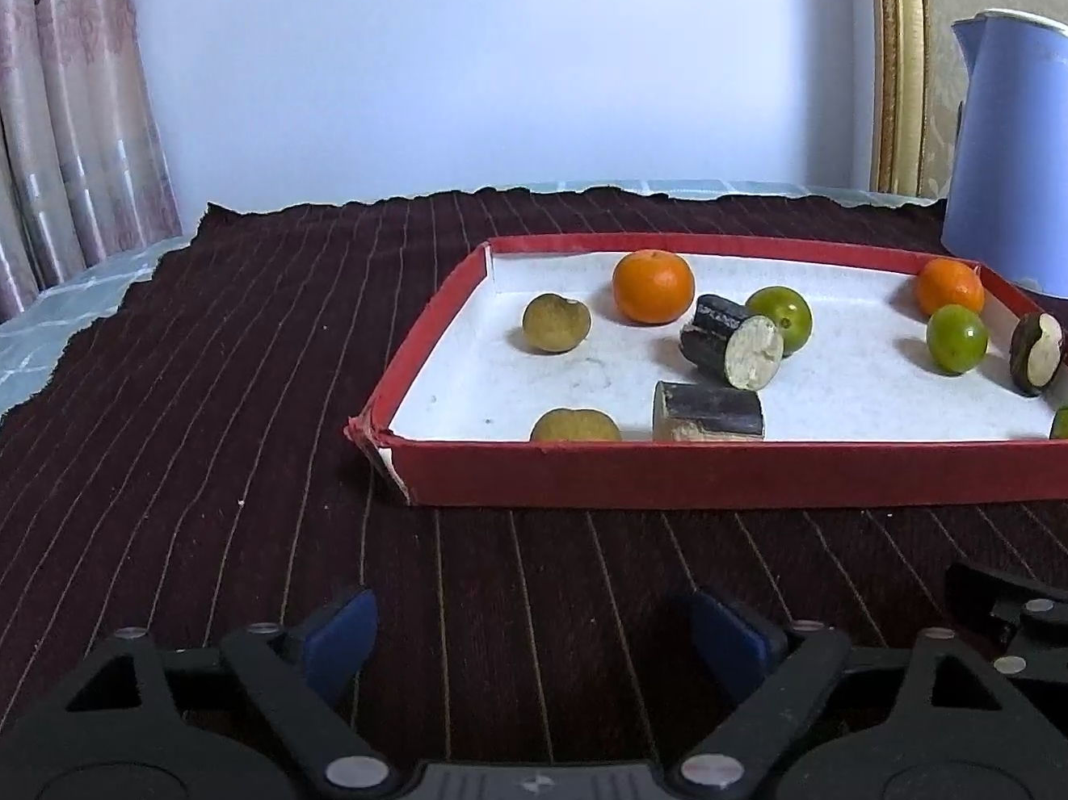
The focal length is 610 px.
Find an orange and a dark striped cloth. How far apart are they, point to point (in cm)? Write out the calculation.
Orange: at (652, 282), depth ≈ 28.0 cm
Dark striped cloth: at (180, 485), depth ≈ 21.8 cm
Difference in the image plane ≈ 22.4 cm
Depth difference = 28.0 − 21.8 = 6.2 cm
Total distance = √(difference in the image plane² + depth difference²) = √(22.4² + 6.2²) = 23.2 cm
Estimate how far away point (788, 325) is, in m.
0.247
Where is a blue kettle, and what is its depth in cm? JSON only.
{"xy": [1028, 212], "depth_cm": 32.2}
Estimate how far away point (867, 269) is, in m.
0.303
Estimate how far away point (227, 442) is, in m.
0.241
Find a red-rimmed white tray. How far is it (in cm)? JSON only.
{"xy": [867, 424], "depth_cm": 21.7}
